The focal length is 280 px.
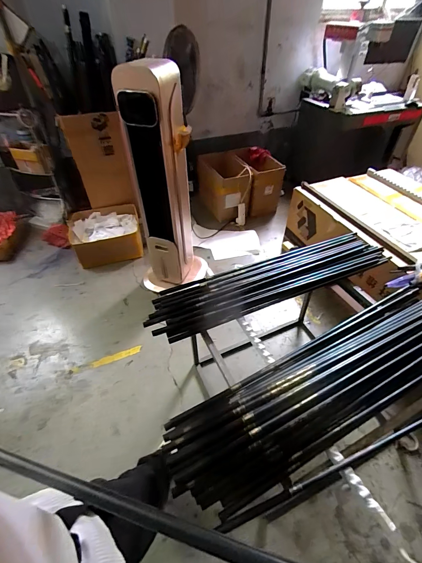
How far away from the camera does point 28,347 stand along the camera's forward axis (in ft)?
4.832

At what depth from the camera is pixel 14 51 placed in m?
1.622

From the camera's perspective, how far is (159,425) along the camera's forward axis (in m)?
1.212

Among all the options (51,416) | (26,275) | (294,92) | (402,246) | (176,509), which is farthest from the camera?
(294,92)

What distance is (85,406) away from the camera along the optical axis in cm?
128.6

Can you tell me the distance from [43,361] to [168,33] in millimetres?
1950

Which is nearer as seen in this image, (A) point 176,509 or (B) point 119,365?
(A) point 176,509

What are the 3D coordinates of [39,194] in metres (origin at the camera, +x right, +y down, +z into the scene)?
(-1.224, -0.621, 2.012)

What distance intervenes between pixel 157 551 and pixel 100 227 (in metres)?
1.774

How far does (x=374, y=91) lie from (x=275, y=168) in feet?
3.115

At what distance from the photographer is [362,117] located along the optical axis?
2.019 metres

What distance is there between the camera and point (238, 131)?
2440mm

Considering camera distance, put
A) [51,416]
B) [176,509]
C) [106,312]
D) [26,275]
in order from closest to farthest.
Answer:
[176,509]
[51,416]
[106,312]
[26,275]

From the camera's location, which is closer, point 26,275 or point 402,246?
point 402,246

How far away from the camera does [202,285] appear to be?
1115 mm

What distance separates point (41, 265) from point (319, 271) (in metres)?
1.749

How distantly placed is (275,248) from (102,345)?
132.0 centimetres

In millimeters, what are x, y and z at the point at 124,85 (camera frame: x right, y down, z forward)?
(-329, -741, 1066)

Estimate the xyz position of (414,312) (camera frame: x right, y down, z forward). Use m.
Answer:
(0.692, 0.105, 0.957)

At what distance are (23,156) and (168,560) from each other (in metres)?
2.180

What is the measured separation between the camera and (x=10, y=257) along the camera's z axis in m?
1.920

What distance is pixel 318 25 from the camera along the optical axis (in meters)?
2.018

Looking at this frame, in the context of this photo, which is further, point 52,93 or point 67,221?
point 67,221
